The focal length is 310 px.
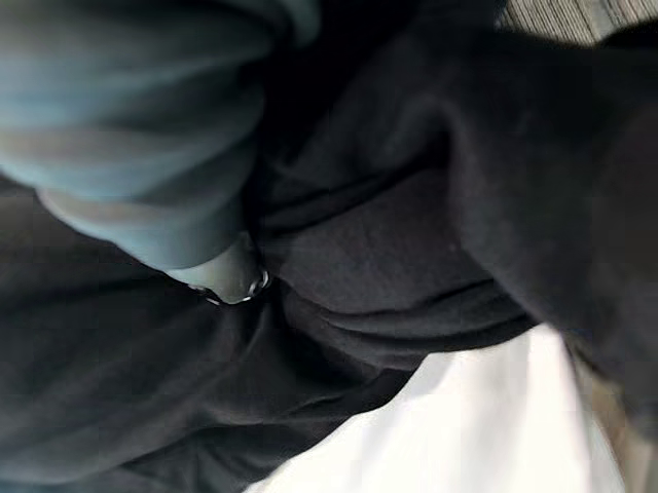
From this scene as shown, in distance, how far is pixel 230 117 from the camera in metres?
0.066

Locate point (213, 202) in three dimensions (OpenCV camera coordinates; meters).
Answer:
(-0.027, -0.014, 0.077)

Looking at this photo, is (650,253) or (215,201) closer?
(650,253)

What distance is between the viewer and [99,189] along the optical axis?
6.6cm

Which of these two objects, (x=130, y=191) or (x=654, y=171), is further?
(x=130, y=191)

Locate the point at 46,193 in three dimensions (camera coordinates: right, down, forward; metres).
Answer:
(-0.063, -0.015, 0.071)

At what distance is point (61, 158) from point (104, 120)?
1.3cm

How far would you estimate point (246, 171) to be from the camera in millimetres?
76

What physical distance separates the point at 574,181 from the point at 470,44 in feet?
0.107

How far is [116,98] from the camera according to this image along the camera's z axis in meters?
0.051

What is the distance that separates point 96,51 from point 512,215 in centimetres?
7.5

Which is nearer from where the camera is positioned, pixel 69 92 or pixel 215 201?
pixel 69 92

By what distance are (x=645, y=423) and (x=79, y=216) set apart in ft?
0.432

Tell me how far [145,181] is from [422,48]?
0.063m

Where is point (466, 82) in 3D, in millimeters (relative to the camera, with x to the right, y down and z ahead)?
(28, -34, 60)

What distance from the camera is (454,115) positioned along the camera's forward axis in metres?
0.062

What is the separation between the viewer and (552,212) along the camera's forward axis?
58 millimetres

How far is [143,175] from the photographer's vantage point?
0.064 m

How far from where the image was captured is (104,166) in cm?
6.1

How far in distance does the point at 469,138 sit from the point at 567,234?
0.084 feet

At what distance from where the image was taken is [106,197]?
0.069 m
